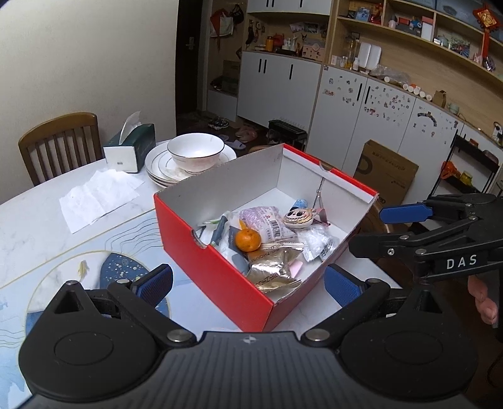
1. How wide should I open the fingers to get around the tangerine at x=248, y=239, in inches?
1.4 in
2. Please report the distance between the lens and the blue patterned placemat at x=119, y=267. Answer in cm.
31.9 cm
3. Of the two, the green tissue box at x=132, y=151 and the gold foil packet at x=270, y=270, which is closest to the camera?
The gold foil packet
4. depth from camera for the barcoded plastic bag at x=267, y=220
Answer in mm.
362 mm
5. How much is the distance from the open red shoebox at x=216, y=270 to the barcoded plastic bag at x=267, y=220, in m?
0.142 m
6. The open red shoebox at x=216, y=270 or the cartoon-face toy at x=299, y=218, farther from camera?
The cartoon-face toy
